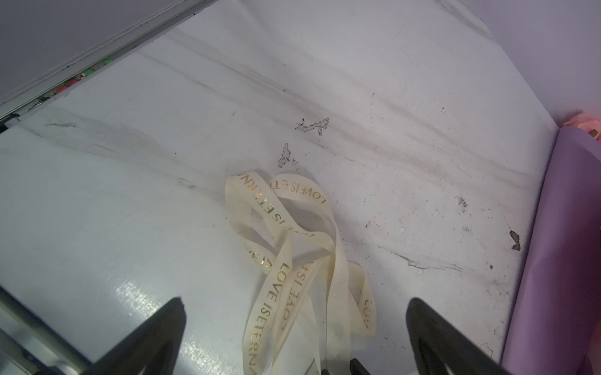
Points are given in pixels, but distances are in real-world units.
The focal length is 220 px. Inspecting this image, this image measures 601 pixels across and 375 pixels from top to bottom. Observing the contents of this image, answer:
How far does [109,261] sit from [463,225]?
1.408 ft

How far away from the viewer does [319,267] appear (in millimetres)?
247

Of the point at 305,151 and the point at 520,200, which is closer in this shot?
the point at 305,151

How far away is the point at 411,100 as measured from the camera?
33.1cm

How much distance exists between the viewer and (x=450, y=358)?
0.07m

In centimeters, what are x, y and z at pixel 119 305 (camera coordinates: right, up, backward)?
(-15.5, -9.5, -18.9)

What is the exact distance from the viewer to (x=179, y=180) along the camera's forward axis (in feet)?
0.71

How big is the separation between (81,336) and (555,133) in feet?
2.50

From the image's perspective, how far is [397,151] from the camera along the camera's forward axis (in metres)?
0.31

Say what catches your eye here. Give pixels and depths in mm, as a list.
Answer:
- ribbon [280, 273]: 230 mm

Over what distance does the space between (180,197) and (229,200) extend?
0.150 feet

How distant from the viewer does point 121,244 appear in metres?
0.20

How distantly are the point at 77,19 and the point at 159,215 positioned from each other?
193mm

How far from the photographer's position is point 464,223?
33.0 cm

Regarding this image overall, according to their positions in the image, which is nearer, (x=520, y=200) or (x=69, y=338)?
(x=69, y=338)

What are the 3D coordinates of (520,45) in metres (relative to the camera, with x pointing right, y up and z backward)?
(0.414, 0.249, -0.420)

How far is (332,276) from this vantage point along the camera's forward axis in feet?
0.83

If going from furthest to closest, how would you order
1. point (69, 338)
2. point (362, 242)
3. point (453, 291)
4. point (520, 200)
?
1. point (520, 200)
2. point (453, 291)
3. point (362, 242)
4. point (69, 338)
